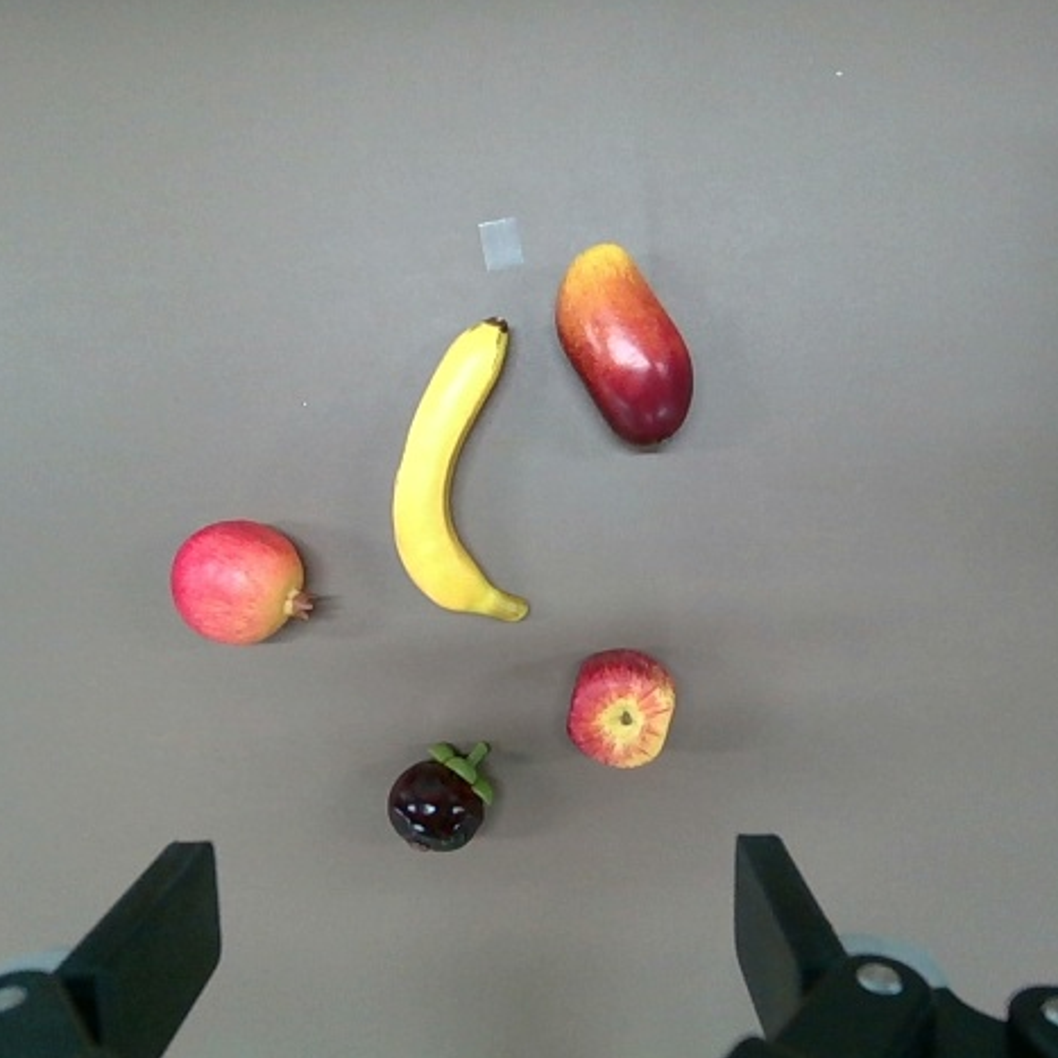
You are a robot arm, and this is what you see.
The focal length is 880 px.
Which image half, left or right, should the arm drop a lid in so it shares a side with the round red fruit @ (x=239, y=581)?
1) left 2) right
1

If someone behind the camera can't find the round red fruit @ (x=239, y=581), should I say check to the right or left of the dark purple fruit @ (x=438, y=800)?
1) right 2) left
2

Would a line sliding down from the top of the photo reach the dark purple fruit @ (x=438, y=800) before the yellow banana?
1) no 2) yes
1

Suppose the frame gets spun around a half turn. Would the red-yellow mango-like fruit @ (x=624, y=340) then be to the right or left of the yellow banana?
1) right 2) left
2

